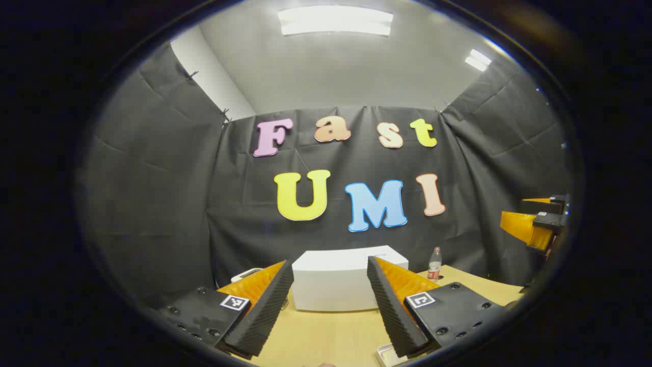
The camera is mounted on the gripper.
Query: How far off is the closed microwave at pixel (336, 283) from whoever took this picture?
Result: 1.6 feet
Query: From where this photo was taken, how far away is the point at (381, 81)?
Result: 6.3 feet
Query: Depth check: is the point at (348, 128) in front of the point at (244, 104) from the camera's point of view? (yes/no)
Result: Yes
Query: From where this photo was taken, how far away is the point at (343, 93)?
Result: 7.4 feet
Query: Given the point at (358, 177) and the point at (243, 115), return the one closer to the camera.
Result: The point at (358, 177)
